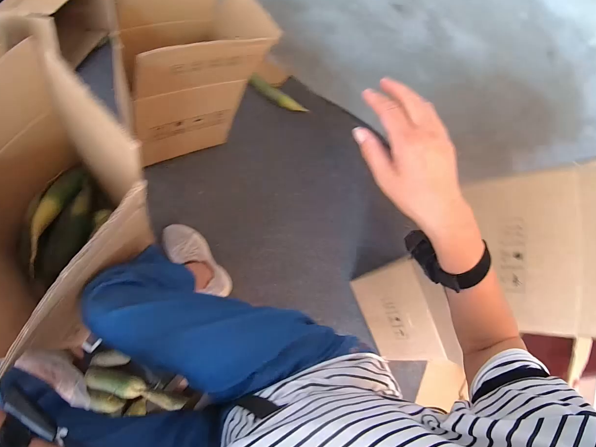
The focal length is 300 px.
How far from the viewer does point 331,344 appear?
43.0 cm

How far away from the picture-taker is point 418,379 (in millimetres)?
1035

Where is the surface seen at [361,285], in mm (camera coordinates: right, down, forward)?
(204, 202, 947)

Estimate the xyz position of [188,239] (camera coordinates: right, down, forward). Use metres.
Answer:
(-0.296, 0.044, 0.770)

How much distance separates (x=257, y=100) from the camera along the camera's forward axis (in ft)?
3.469

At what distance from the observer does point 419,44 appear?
86.0cm

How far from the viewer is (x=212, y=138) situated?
0.885 metres

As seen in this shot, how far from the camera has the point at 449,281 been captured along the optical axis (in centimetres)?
27.2

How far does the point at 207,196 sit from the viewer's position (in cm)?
92.4

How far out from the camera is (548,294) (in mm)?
401

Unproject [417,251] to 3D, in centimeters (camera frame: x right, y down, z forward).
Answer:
(13.5, 3.3, 32.1)

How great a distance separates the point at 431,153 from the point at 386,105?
62 mm

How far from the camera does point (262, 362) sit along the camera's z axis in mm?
373
